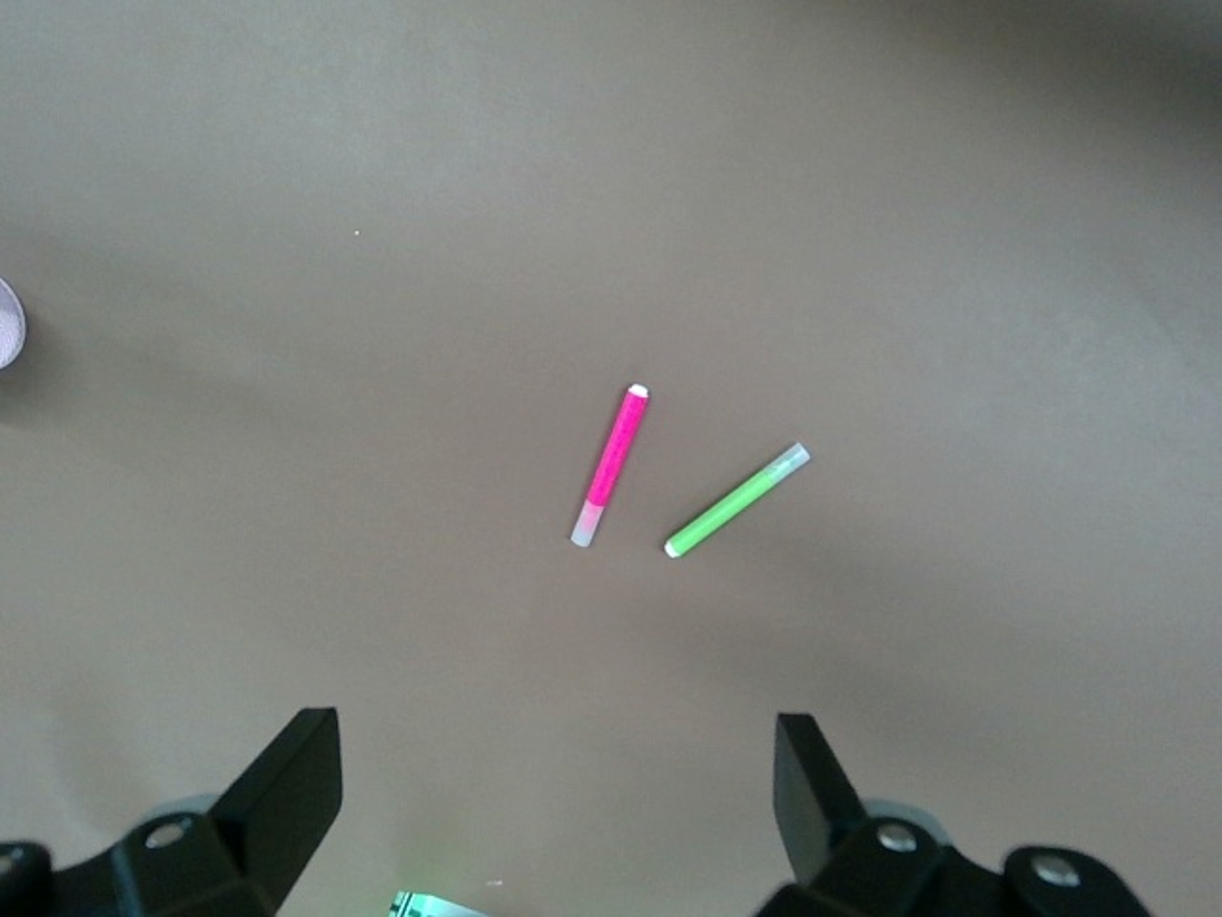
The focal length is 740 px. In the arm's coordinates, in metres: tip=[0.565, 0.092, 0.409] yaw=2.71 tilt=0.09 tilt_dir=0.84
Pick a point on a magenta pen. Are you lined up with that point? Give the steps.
Magenta pen: pixel (611, 465)
Where the gripper would land: (610, 430)
Error right in the picture ≈ 0.000 m
Error up in the picture ≈ -0.026 m
Picture right, in the arm's axes = (cos(yaw), sin(yaw)) = (cos(2.71), sin(2.71)) = (-0.908, 0.418)
Picture up, in the arm's axes = (-sin(yaw), cos(yaw)) = (-0.418, -0.908)
Move = error right × picture right + error up × picture up = 0.000 × (-0.908, 0.418) + (-0.026) × (-0.418, -0.908) = (0.011, 0.024) m
Goal = tip + move = (0.565, 0.092) + (0.011, 0.024) = (0.576, 0.116) m
Distance to move = √(0.011² + 0.024²) = 0.026 m
Lined up (within 0.02 m)? 0.026 ≥ 0.02, so no
